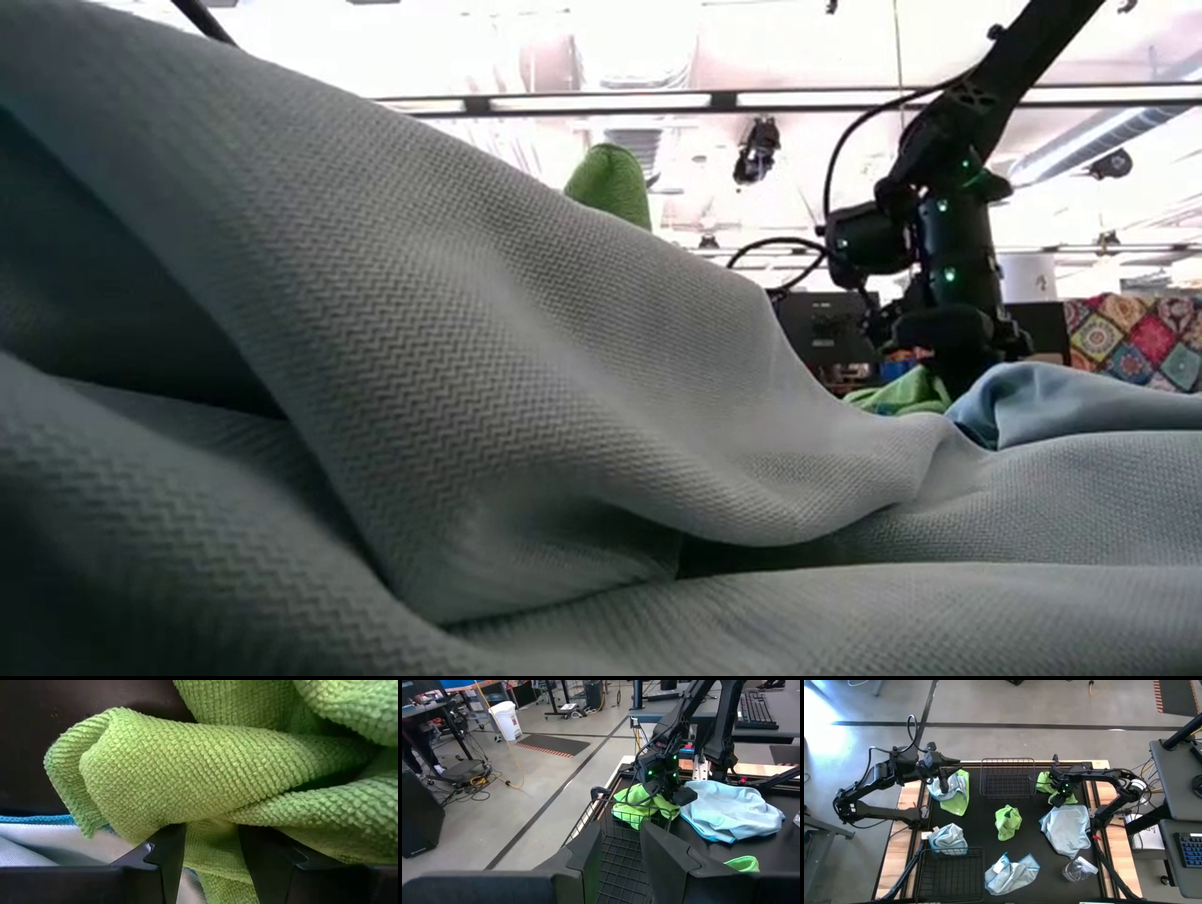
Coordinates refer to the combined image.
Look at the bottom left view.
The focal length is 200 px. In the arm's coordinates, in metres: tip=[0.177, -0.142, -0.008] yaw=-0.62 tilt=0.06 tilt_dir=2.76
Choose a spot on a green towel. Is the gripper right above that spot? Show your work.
Green towel: pixel (211, 829)
Where the gripper would land: (217, 825)
Gap right in the picture: about -0.003 m
Gap up in the picture: about 0.004 m
Picture right, in the arm's axes = (cos(yaw), sin(yaw)) = (cos(-0.62), sin(-0.62)) = (0.814, -0.581)
Picture up, in the arm's axes = (-sin(yaw), cos(yaw)) = (0.581, 0.814)
Move = gap right * picture right + gap up * picture up = -0.003 * (0.814, -0.581) + 0.004 * (0.581, 0.814) = (0.000, 0.005) m
New position = tip + move = (0.177, -0.142) + (0.000, 0.005) = (0.177, -0.137) m
Distance to move = sqrt(0.000^2 + 0.005^2) = 0.005 m
Lined up (within 0.02 m)? 0.005 < 0.02, so yes
